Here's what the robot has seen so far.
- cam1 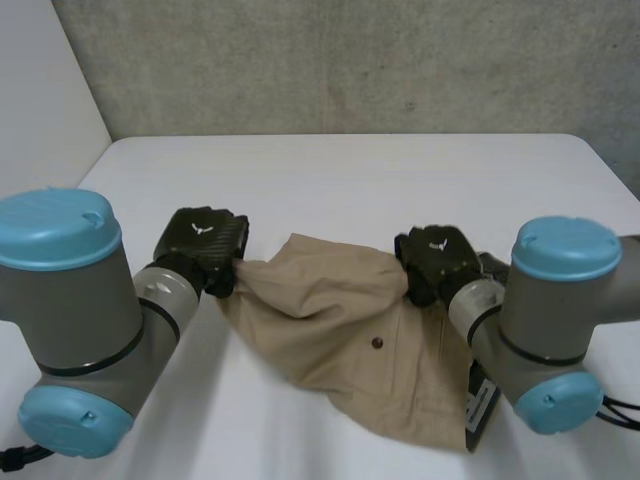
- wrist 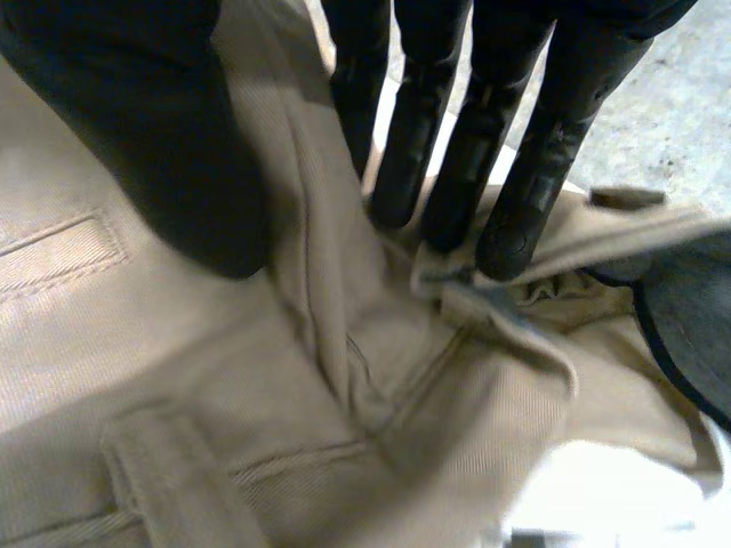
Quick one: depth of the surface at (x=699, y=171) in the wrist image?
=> ~52.3cm
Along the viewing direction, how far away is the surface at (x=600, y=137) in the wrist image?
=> ~57.1cm
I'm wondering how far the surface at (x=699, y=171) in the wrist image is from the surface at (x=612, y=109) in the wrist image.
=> ~12.4cm
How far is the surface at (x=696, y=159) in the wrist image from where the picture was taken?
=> ~52.1cm
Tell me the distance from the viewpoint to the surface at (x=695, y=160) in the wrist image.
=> ~52.2cm
